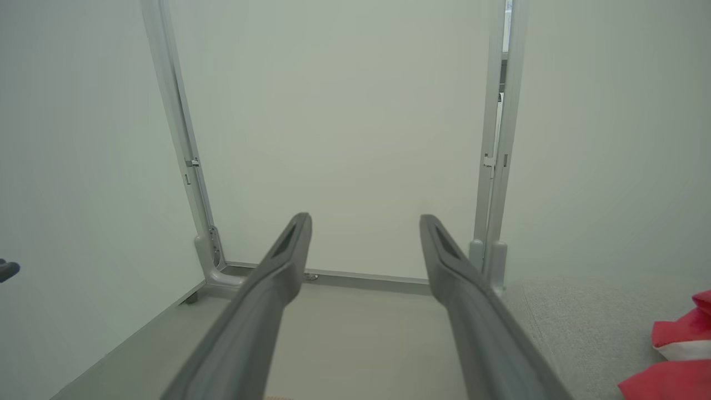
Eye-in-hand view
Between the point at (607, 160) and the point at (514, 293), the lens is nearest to the point at (514, 293).
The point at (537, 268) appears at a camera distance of 79.4 cm.
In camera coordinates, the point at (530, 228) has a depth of 77.3 cm.
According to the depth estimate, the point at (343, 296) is 97.0 cm from the camera.
